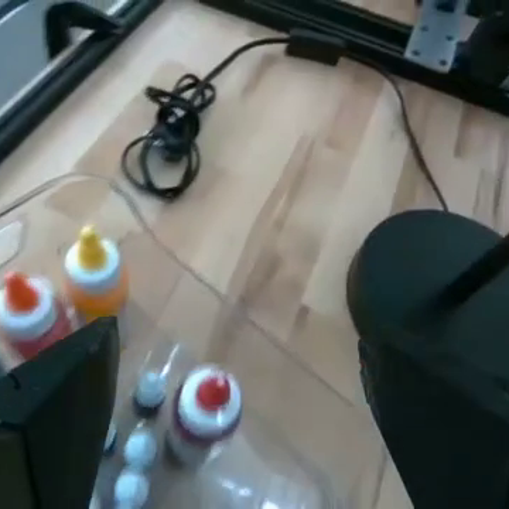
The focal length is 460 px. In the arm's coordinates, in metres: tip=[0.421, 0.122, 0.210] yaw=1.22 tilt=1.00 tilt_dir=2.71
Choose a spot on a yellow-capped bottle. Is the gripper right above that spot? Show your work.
Yellow-capped bottle: pixel (94, 266)
Where the gripper would land: (180, 496)
Gap right in the image ≈ -0.054 m
Gap up in the image ≈ 0.084 m
Image right, in the arm's axes = (cos(yaw), sin(yaw)) = (cos(1.22), sin(1.22)) = (0.344, 0.939)
Image up, in the arm's axes = (-sin(yaw), cos(yaw)) = (-0.939, 0.344)
Move = gap right × image right + gap up × image up = -0.054 × (0.344, 0.939) + 0.084 × (-0.939, 0.344) = (-0.097, -0.022) m
Target = tip + move = (0.421, 0.122) + (-0.097, -0.022) = (0.324, 0.100) m
Length of the move = √((-0.097)² + (-0.022)²) = 0.099 m
Lined up (within 0.02 m)? 0.099 ≥ 0.02, so no
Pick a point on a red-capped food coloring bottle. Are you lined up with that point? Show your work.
Red-capped food coloring bottle: pixel (207, 396)
Where the gripper would land: (180, 496)
Gap right in the image ≈ 0.003 m
Gap up in the image ≈ 0.022 m
Image right, in the arm's axes = (cos(yaw), sin(yaw)) = (cos(1.22), sin(1.22)) = (0.344, 0.939)
Image up, in the arm's axes = (-sin(yaw), cos(yaw)) = (-0.939, 0.344)
Move = gap right × image right + gap up × image up = 0.003 × (0.344, 0.939) + 0.022 × (-0.939, 0.344) = (-0.020, 0.010) m
Target = tip + move = (0.421, 0.122) + (-0.020, 0.010) = (0.401, 0.132) m
Length of the move = √((-0.020)² + 0.010²) = 0.022 m
Lined up (within 0.02 m)? 0.022 ≥ 0.02, so no
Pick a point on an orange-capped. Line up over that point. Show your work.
Orange-capped: pixel (21, 294)
Where the gripper would land: (180, 496)
Gap right in the image ≈ -0.083 m
Gap up in the image ≈ 0.062 m
Image right, in the arm's axes = (cos(yaw), sin(yaw)) = (cos(1.22), sin(1.22)) = (0.344, 0.939)
Image up, in the arm's axes = (-sin(yaw), cos(yaw)) = (-0.939, 0.344)
Move = gap right × image right + gap up × image up = -0.083 × (0.344, 0.939) + 0.062 × (-0.939, 0.344) = (-0.087, -0.057) m
Target = tip + move = (0.421, 0.122) + (-0.087, -0.057) = (0.334, 0.065) m
Length of the move = √((-0.087)² + (-0.057)²) = 0.104 m
Lined up to begin with (within 0.02 m)? 0.104 ≥ 0.02, so no
